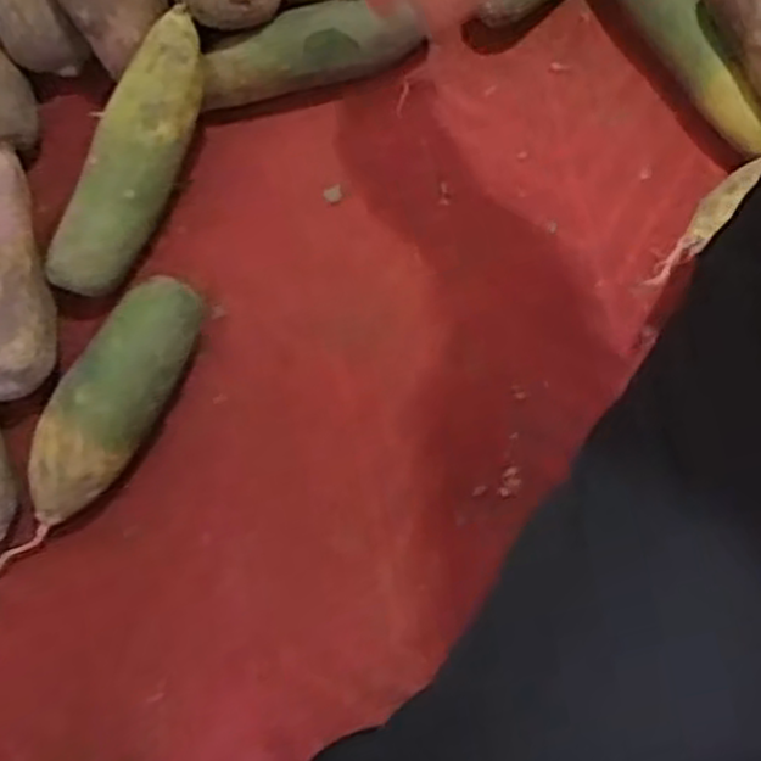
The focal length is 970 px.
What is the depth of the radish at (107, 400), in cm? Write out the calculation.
Edges: (191, 286), (36, 520)
Actual span: about 18.6 cm
Span in pixels = sqrt((191 - 36)^2 + (520 - 286)^2) = 281 px
Depth = focal length * actual span / span in pixels = 970 * 18.6 / 281 = 64.2 cm
